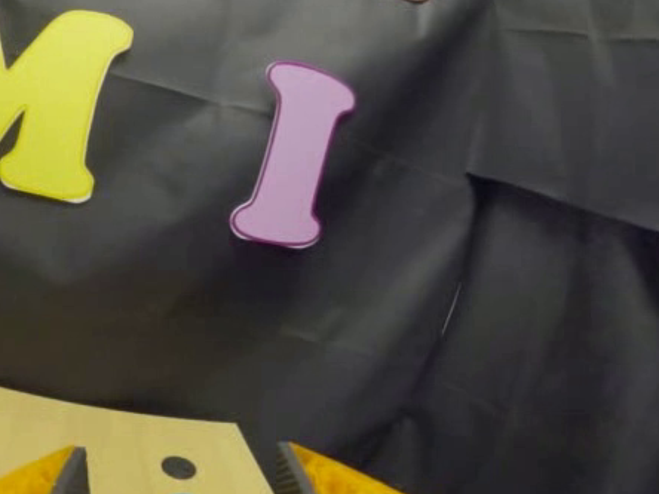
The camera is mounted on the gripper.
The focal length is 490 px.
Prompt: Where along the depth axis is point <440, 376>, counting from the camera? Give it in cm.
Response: About 97 centimeters

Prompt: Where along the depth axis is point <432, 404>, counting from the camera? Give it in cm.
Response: About 96 centimeters

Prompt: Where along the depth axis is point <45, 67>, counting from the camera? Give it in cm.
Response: About 60 centimeters

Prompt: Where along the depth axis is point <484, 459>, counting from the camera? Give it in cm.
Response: About 84 centimeters

